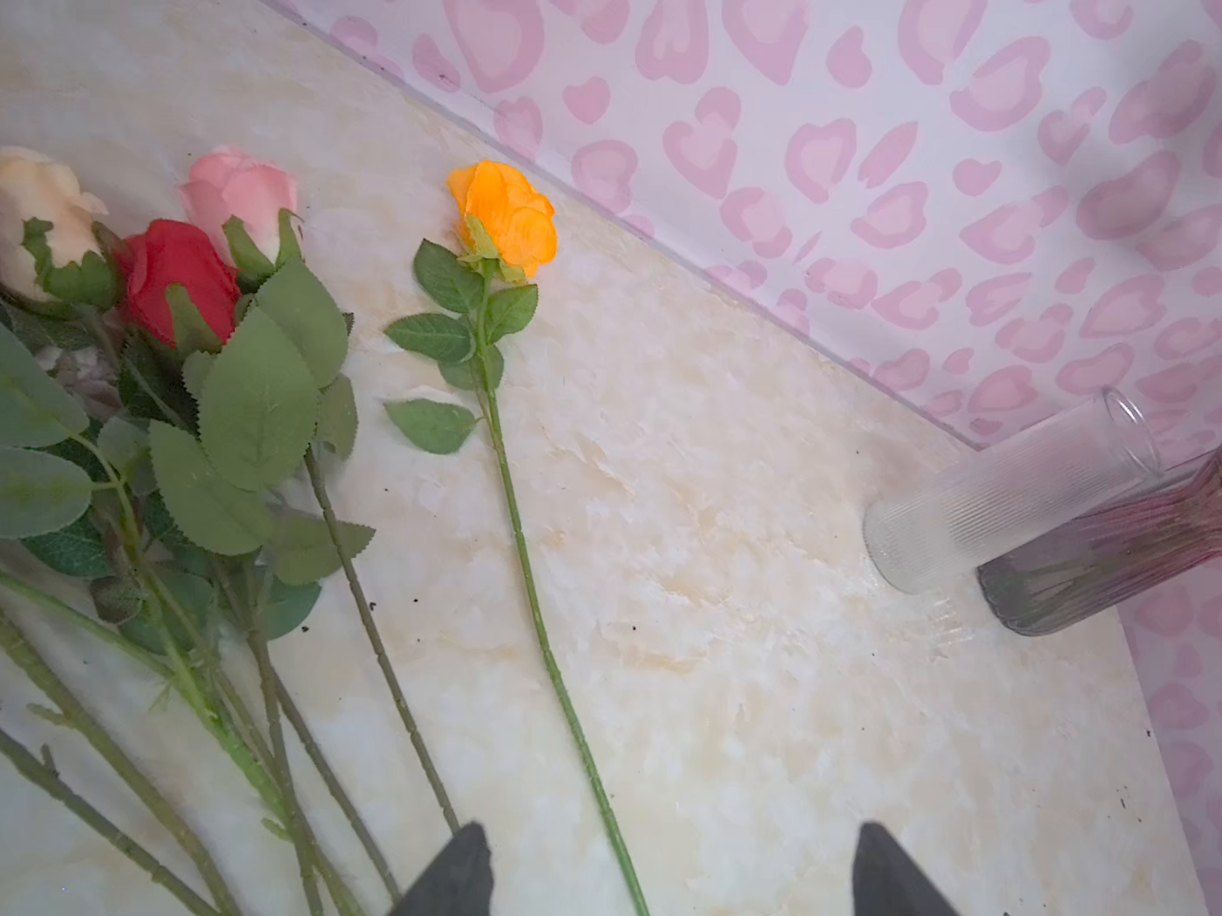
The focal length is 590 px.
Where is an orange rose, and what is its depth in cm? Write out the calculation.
Location: (506, 227)
Opposite edges: (469, 248), (532, 186)
Size in pixels = sqrt((532 - 469)^2 + (248 - 186)^2) = 88 px
Actual size ≈ 5.9 cm
Depth = focal length * actual size / size in pixels = 590 * 5.9 / 88 = 39.6 cm
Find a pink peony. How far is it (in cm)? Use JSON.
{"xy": [239, 186], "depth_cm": 28.5}
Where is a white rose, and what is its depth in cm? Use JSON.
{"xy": [12, 179], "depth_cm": 22.6}
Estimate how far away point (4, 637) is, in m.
0.203
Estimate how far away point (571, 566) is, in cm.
35.9
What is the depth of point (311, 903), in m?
0.230
